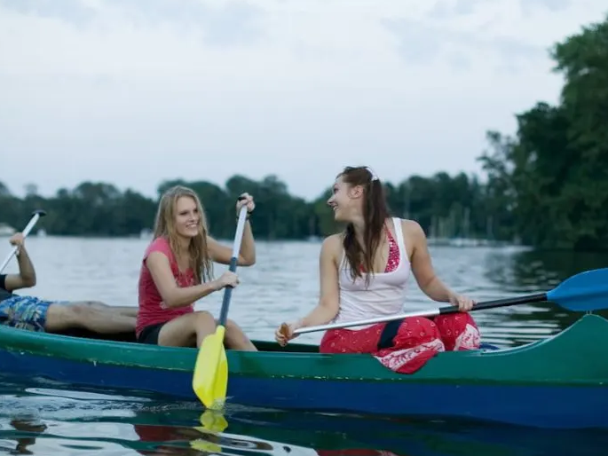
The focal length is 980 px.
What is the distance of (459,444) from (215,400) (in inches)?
62.8

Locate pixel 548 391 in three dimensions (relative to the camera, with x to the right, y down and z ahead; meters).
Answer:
(1.26, 0.84, 5.02)

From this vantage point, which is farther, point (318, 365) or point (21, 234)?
point (21, 234)

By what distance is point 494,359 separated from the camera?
16.6 ft

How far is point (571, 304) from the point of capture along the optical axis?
206 inches

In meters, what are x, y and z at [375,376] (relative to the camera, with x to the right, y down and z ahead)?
(0.39, 0.82, 5.37)

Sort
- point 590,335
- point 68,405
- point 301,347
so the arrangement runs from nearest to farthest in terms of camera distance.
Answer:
point 590,335, point 68,405, point 301,347

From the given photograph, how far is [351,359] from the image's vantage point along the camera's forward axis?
17.7ft

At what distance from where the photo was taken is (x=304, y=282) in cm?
2118

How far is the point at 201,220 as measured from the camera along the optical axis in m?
6.35

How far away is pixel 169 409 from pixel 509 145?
6993 cm

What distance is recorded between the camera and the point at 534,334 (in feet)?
31.9

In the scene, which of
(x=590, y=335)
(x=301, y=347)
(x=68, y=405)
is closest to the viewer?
(x=590, y=335)

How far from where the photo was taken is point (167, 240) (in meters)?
6.23

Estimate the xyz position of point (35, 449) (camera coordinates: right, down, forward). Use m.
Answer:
(-1.29, 1.06, 4.70)

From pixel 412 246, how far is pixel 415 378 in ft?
2.47

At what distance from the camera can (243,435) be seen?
5.05 m

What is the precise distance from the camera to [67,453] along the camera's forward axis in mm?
4618

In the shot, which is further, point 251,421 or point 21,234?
point 21,234

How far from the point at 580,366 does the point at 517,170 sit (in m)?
47.7

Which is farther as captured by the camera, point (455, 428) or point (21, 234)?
point (21, 234)

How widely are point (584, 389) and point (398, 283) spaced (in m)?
1.16

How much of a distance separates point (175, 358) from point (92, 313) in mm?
1818
